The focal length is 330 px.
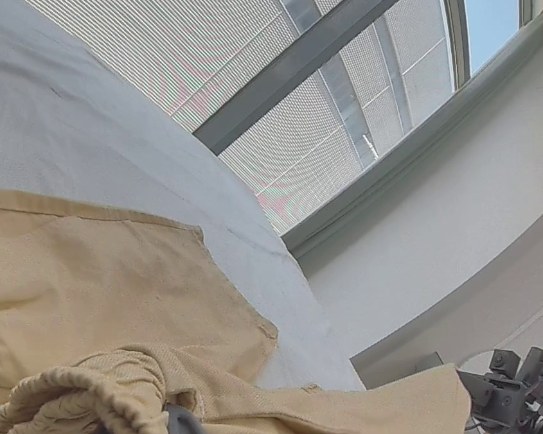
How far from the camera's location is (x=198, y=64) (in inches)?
51.99

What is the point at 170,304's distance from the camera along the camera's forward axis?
328 millimetres

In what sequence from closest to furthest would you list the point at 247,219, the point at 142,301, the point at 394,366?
the point at 142,301 < the point at 247,219 < the point at 394,366

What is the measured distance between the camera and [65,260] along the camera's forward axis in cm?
21.0

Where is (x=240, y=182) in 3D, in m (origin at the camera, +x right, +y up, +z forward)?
(-0.144, 0.169, 1.627)

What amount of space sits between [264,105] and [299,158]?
48.5 cm

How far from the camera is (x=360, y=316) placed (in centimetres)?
212.6

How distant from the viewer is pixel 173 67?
1259mm

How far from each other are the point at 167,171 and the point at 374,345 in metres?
1.88

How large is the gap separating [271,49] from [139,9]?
63.8 centimetres

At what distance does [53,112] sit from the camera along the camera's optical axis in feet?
1.23

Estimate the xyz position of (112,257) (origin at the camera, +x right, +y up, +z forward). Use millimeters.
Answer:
(-136, -36, 265)

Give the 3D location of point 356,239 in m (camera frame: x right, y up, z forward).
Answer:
(0.558, -0.143, 2.272)

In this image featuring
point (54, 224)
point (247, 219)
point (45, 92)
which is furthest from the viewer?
point (247, 219)

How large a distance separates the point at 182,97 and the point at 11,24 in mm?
961

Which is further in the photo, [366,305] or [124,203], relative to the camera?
[366,305]

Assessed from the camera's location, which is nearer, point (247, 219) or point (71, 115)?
point (71, 115)

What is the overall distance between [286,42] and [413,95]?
1.02m

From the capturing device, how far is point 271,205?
2071 millimetres

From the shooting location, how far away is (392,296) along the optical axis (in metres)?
2.10

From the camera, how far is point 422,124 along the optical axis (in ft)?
7.18

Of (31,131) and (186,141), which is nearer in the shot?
(31,131)

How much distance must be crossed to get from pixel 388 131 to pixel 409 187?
1.236 ft
